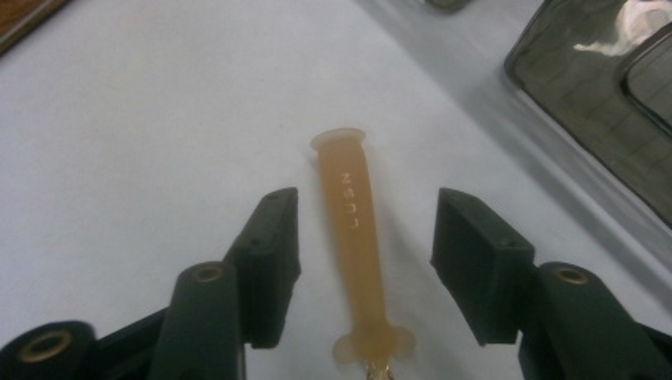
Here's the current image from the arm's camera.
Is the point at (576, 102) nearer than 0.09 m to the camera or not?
no
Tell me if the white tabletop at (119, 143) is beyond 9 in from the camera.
no
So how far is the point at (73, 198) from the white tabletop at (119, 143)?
29 mm
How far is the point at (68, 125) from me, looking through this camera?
152 mm
